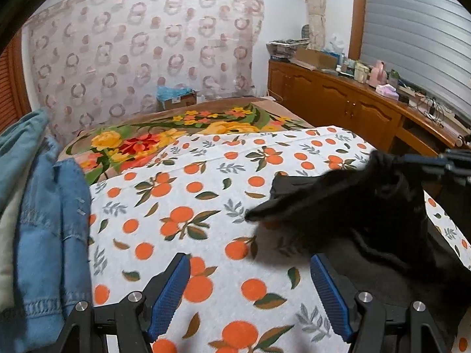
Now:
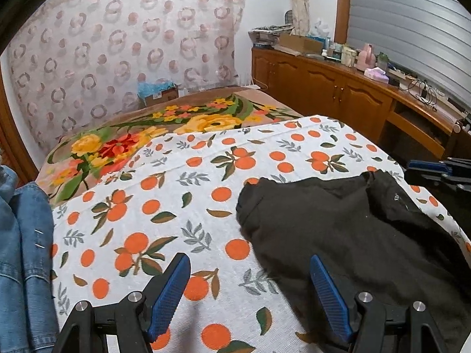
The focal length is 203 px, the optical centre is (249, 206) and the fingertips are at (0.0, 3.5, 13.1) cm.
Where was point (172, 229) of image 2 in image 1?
[215, 205]
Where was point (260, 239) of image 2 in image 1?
[290, 216]
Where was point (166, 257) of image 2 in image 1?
[210, 226]
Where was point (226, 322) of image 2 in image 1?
[263, 277]
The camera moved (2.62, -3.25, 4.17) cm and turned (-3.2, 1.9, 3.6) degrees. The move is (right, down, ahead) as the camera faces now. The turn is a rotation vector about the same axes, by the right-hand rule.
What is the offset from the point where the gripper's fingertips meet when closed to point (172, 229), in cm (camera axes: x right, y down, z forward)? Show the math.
In image 1: (215, 205)
Lens distortion: too large to triangulate
Estimated depth ≈ 17.9 cm
Right of the camera ≈ -7.2 cm
Down from the camera ≈ 2.1 cm
Offset = (right, down, depth) − fingertips = (-7.2, 2.1, 17.9) − (0.0, 3.5, 13.1) = (-7.2, -1.4, 4.8) cm
Between the fingers? no
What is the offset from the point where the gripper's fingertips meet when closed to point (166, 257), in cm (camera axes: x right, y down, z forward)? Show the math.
In image 1: (210, 226)
Lens distortion: too large to triangulate
Estimated depth ≈ 16.0 cm
Right of the camera ≈ -7.1 cm
Down from the camera ≈ 4.4 cm
Offset = (right, down, depth) − fingertips = (-7.1, 4.4, 16.0) − (0.0, 3.5, 13.1) = (-7.1, 0.9, 2.9) cm
Between the fingers? no
